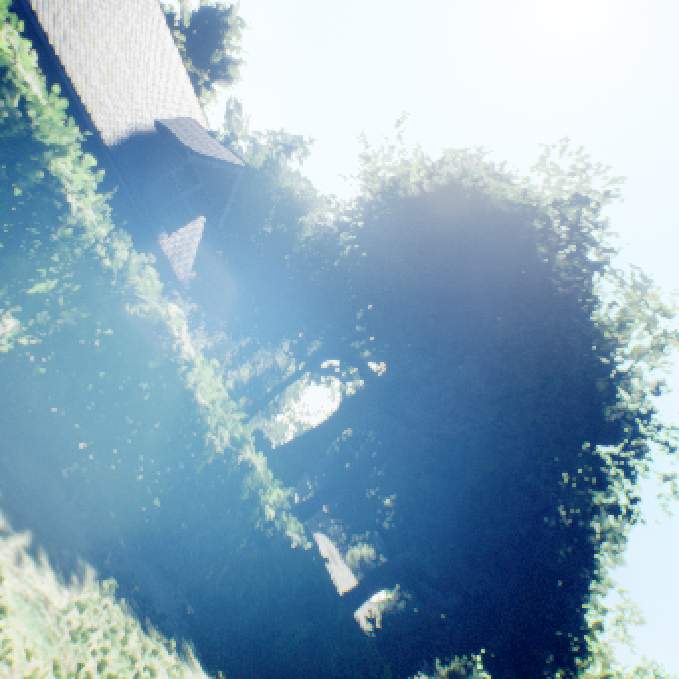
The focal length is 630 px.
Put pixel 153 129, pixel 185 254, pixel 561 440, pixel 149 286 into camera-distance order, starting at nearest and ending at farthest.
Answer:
pixel 149 286 → pixel 153 129 → pixel 185 254 → pixel 561 440

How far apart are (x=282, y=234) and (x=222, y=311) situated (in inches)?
574

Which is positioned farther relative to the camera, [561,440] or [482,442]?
[482,442]

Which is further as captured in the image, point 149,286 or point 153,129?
point 153,129

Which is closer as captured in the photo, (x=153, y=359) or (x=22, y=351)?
(x=22, y=351)

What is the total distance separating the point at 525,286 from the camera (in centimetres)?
4011

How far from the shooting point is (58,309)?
667 centimetres

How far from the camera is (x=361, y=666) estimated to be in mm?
15562

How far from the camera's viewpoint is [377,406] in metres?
48.5

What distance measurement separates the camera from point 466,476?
49.4 meters

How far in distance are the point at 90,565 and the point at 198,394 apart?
2272 mm

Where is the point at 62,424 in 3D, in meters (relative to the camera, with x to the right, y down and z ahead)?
(-3.48, 1.02, 7.86)

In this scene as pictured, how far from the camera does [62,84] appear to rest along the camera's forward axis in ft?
46.5

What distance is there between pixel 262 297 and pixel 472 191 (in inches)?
836

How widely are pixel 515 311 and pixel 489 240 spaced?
253 inches

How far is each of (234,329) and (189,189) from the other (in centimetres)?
5891

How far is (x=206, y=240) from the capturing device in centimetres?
6736

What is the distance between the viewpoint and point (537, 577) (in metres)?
48.4

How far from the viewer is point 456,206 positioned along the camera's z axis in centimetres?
3834

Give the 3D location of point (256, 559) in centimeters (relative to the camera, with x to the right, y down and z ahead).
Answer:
(-175, 425, 1353)

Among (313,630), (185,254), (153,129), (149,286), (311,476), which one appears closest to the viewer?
(149,286)

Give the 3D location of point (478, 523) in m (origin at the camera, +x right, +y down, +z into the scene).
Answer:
(9.60, 12.61, 50.11)

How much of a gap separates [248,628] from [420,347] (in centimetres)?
3195
